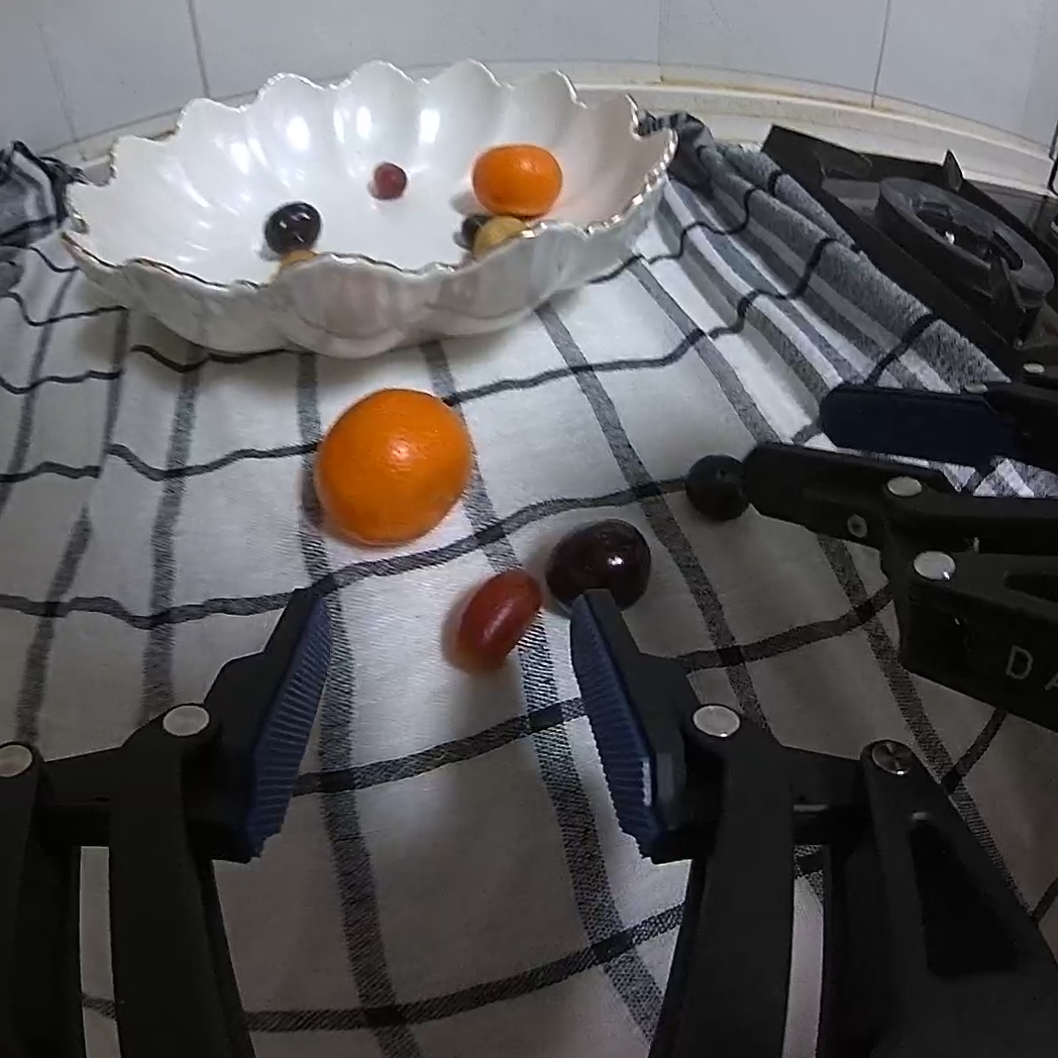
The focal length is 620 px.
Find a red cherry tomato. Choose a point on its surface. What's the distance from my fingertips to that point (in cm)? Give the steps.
Where the fingertips would meet: at (447, 606), depth ≈ 13.1 cm
Red cherry tomato: at (495, 621), depth ≈ 15.2 cm
Forward = object depth - fingertip depth = 15.2 - 13.1 = 2.1 cm
Right of the fingertips ≈ 1.2 cm
Down from the fingertips ≈ 1.0 cm
Straight-line distance = sqrt(forward^2 + right^2 + down^2) = sqrt(2.1^2 + 1.2^2 + 1.0^2) = 2.6 cm
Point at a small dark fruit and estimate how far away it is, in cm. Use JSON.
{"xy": [717, 485], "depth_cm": 17.9}
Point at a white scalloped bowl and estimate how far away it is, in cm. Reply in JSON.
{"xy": [356, 283], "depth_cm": 16.9}
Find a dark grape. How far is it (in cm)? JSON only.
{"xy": [599, 560], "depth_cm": 15.3}
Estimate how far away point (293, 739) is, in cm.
8.4
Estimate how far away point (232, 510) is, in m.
0.193
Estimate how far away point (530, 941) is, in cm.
10.5
